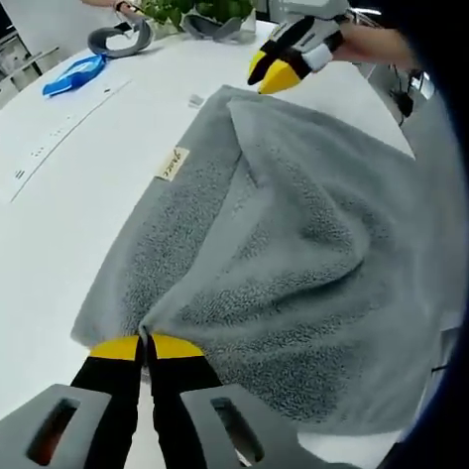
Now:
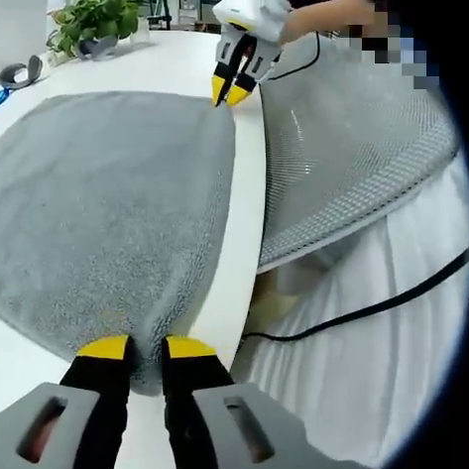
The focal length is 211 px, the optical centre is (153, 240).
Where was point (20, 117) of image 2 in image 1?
[186, 94]
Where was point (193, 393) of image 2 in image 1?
on the gripper
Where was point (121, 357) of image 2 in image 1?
on the gripper
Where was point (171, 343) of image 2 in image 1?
on the gripper
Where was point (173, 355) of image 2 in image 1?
on the gripper
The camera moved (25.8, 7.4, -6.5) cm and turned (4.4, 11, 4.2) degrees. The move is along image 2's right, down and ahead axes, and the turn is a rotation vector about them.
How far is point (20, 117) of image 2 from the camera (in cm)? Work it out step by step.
In image 1: (186, 94)
Lens distortion: too large to triangulate
Depth by eye: about 31.2 cm
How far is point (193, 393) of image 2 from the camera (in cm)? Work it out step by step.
In image 1: it moves with the camera, so can't triangulate
Depth by eye: about 5.8 cm
